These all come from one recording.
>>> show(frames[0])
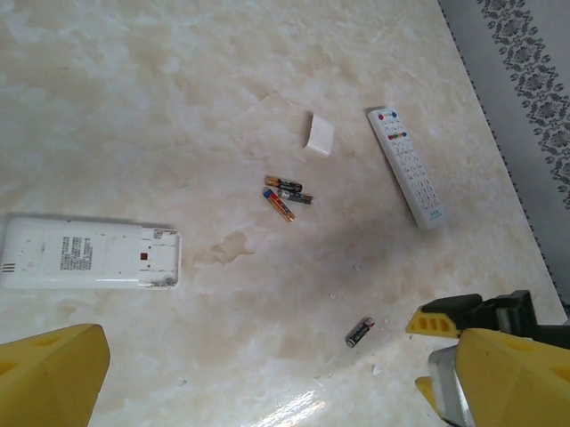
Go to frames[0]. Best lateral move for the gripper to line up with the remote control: right.
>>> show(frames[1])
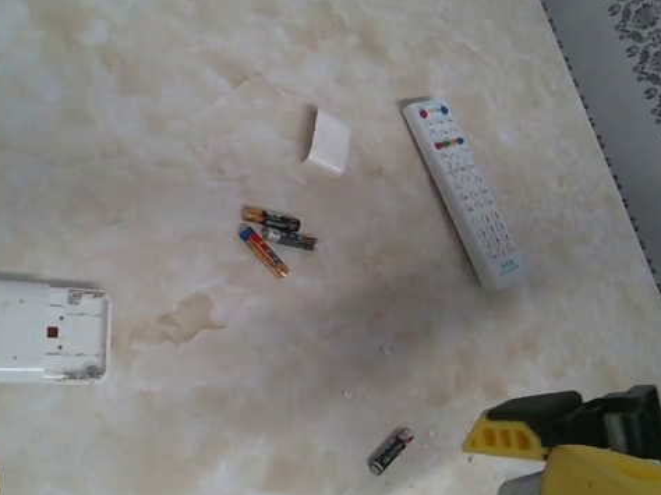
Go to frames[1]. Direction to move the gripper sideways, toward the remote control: right.
